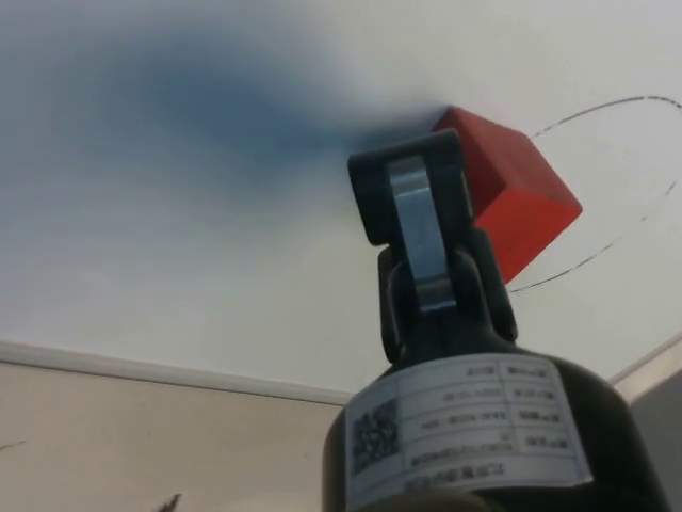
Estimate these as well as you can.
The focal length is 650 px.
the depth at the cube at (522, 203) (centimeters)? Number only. 25.4
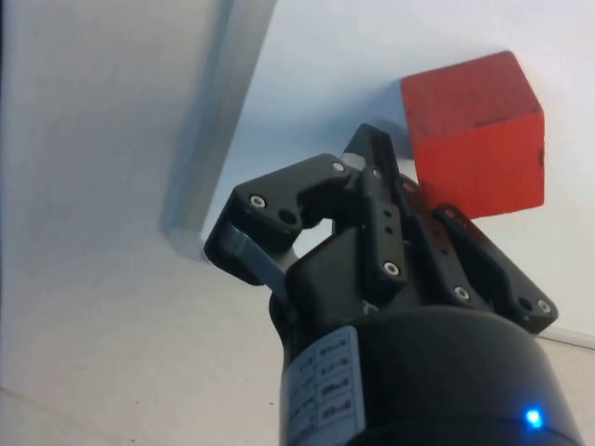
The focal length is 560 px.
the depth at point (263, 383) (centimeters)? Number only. 46.3
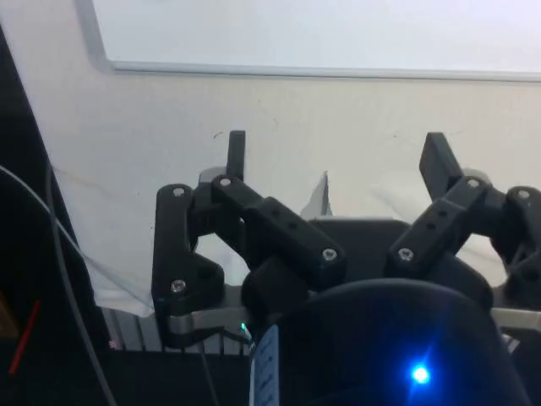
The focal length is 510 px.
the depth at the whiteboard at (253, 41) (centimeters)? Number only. 55.9
